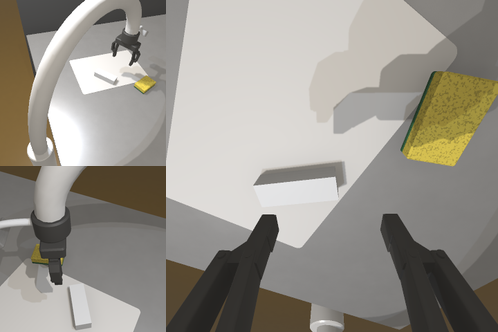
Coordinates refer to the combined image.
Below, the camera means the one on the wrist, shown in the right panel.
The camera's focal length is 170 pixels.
The camera is separated from point (299, 221) by 0.29 m.
The camera is separated from the sponge located at (448, 117) by 0.18 m.
The camera is separated from the block located at (297, 186) by 0.22 m.
The camera is separated from point (339, 262) by 0.35 m.
The camera is separated from point (413, 156) by 0.21 m.
The camera is separated from point (485, 130) by 0.22 m.
